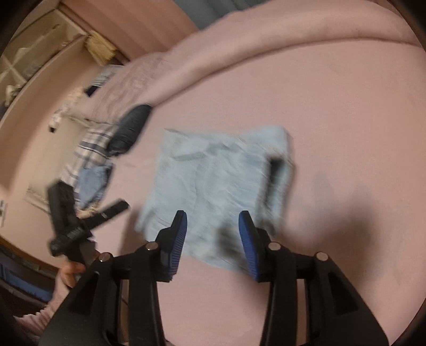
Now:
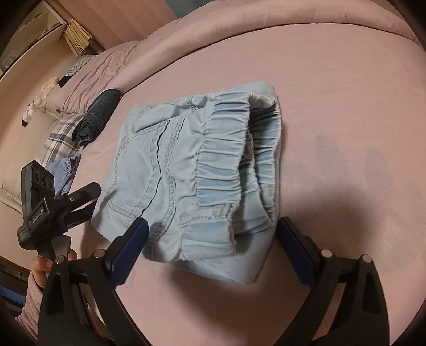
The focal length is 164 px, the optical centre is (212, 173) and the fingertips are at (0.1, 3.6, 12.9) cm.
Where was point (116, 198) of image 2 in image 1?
[161, 213]
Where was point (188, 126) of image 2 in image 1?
[221, 166]
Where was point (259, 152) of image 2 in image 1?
[271, 188]
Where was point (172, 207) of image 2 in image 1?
[208, 223]
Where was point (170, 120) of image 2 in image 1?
[205, 155]
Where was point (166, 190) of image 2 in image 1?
[204, 211]
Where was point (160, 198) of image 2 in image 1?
[200, 217]
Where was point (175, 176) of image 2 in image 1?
[211, 202]
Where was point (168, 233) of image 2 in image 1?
[204, 239]
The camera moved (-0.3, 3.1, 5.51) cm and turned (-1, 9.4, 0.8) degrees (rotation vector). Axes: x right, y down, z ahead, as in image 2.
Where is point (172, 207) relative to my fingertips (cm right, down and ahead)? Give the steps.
In image 1: (208, 223)
Lens distortion: too large to triangulate
Depth by eye: about 12.3 cm
Right of the camera: about -3.2 cm
Down from the camera: about 2.7 cm
From the fingertips = (right, down, depth) - fingertips = (-3.2, 2.7, 12.3) - (0.1, 3.6, 12.9) = (-3.3, -0.9, -0.6) cm
Between the fingers? maybe
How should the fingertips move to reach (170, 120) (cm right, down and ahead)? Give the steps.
In image 1: (205, 155)
Lens distortion: too large to triangulate
Depth by eye: about 16.0 cm
Right of the camera: about -4.4 cm
Down from the camera: about -5.4 cm
From the fingertips = (right, down, depth) - fingertips = (-4.4, -5.4, 16.0) - (0.1, 3.6, 12.9) = (-4.5, -9.0, 3.1) cm
Between the fingers? no
